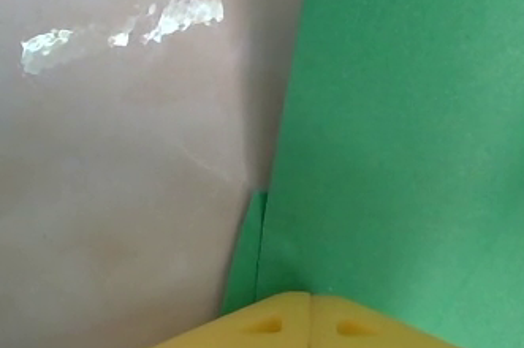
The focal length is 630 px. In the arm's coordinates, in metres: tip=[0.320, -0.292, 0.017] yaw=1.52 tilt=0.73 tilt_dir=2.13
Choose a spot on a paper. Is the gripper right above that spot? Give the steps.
Paper: at (491, 62)
Spot straight below the gripper: (301, 319)
Error right in the image ≈ 0.024 m
Error up in the image ≈ 0.039 m
Image right, in the arm's axes = (cos(yaw), sin(yaw)) = (cos(1.52), sin(1.52)) = (0.051, 0.999)
Image up, in the arm's axes = (-sin(yaw), cos(yaw)) = (-0.999, 0.051)
Move = error right × image right + error up × image up = 0.024 × (0.051, 0.999) + 0.039 × (-0.999, 0.051) = (-0.038, 0.026) m
Goal = tip + move = (0.320, -0.292) + (-0.038, 0.026) = (0.282, -0.266) m
Length of the move = √((-0.038)² + 0.026²) = 0.046 m
Lined up (within 0.02 m)? 0.046 ≥ 0.02, so no
